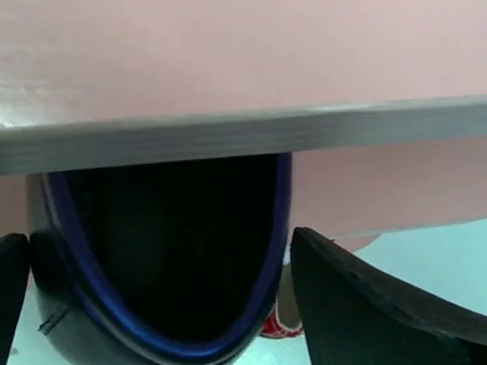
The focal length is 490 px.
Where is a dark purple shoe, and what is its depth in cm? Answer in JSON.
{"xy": [149, 335], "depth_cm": 10.9}
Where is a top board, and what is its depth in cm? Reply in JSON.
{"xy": [174, 0], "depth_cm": 5.6}
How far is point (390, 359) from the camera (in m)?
0.082
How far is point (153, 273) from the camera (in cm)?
15.7
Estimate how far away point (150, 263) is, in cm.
15.8
